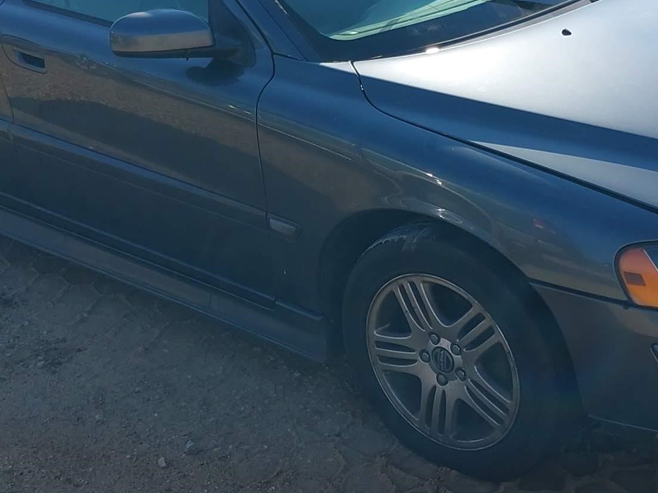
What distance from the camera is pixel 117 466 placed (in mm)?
3603

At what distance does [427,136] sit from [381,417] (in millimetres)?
884

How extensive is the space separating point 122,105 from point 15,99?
1.97 feet

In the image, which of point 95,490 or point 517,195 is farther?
point 95,490

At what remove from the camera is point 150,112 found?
374cm

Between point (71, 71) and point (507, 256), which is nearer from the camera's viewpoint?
point (507, 256)

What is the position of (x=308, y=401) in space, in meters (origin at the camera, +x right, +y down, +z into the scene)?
(-0.06, 0.49, 3.83)

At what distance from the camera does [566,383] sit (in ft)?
9.82

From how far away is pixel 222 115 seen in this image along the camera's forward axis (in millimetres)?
3524

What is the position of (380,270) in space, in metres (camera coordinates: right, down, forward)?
(0.14, 0.06, 3.23)

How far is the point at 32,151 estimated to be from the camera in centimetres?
424

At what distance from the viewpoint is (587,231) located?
2.81m

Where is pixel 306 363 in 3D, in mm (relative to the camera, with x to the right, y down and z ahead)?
(-75, 391, 4043)

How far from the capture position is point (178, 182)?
374cm

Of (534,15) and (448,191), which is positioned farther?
(534,15)

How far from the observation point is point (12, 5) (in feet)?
13.6

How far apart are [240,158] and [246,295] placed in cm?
46

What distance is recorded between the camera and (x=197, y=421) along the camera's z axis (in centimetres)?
379

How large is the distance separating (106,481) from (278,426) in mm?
541

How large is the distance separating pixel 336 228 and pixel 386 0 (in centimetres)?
76

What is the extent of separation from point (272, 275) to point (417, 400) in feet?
1.92
